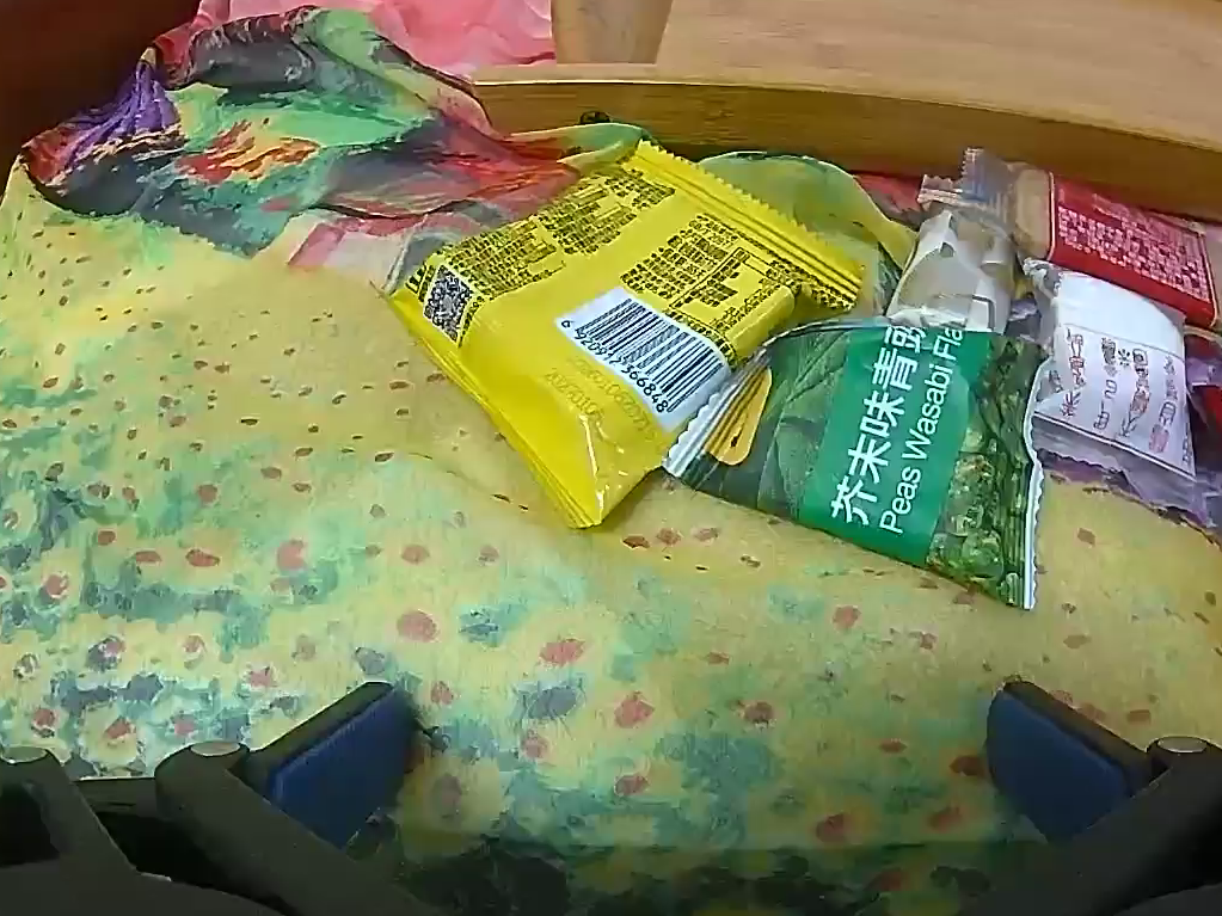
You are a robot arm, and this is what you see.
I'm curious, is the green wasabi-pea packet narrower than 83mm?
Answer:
yes
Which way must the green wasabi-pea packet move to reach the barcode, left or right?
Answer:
left
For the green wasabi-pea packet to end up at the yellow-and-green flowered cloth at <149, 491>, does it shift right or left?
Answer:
left
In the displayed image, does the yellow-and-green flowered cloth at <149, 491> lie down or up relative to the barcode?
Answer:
down
